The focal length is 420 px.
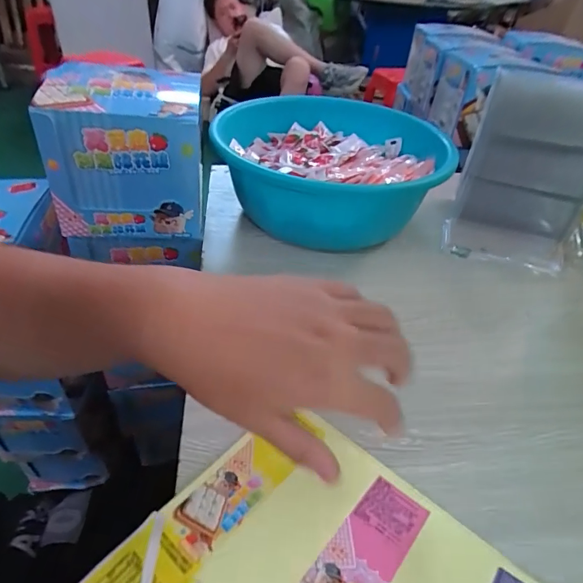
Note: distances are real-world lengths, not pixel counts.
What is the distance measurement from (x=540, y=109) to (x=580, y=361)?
0.869ft

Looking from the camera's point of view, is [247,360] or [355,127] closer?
[247,360]

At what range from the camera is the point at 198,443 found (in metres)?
0.293

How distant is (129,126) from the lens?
1.284 feet

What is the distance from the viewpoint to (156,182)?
0.427m

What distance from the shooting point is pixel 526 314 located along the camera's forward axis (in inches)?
16.14

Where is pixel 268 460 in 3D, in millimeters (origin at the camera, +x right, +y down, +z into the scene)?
(-16, 114, 282)

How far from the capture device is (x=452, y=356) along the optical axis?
364 millimetres

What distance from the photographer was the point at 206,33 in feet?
8.099

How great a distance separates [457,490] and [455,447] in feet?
0.106

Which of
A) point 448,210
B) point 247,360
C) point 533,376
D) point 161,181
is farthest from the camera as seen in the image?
point 448,210

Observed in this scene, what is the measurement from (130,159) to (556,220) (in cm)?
47.8

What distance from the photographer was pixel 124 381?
64.3 centimetres

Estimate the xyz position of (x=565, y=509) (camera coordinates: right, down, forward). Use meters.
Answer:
(0.179, 0.143, 0.274)

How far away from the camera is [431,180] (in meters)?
0.400

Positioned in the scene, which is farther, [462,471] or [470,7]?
[470,7]

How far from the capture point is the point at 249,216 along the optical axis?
515 millimetres

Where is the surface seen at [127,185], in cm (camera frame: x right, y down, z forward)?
(-16.6, -10.7, 42.5)

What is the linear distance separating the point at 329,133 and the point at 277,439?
45.8cm

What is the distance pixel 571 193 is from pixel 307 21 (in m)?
2.226

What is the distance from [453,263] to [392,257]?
6.6cm

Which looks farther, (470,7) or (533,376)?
(470,7)

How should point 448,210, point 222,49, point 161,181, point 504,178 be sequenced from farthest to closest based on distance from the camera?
1. point 222,49
2. point 448,210
3. point 504,178
4. point 161,181
